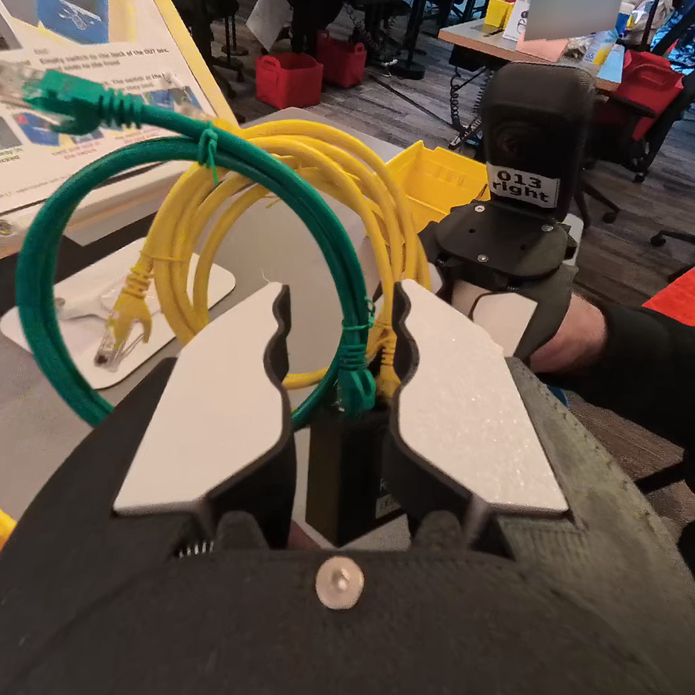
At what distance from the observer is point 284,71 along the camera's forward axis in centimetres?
243.2

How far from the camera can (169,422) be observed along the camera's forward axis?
0.076 metres

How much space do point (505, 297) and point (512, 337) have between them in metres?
0.024

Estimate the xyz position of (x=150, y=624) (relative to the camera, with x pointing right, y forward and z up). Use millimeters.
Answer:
(-23, 48, -32)

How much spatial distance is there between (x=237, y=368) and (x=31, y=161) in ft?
1.110

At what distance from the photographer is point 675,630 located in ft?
0.170

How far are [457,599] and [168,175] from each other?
395 mm

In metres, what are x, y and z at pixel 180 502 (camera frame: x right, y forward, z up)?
(-0.027, 0.064, -0.025)

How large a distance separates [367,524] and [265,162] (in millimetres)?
155

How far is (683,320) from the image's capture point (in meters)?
1.363

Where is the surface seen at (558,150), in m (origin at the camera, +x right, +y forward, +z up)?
(0.096, 0.170, 0.091)

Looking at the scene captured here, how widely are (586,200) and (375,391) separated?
119.12 inches

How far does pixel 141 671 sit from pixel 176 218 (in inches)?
5.52

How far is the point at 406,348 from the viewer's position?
0.323 feet

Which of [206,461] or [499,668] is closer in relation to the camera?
[499,668]

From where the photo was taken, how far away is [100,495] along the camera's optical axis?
65 mm

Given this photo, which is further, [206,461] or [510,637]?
[206,461]

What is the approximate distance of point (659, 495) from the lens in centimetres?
124.3

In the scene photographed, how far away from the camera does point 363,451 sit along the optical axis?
16.5 centimetres

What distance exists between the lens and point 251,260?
0.554 metres
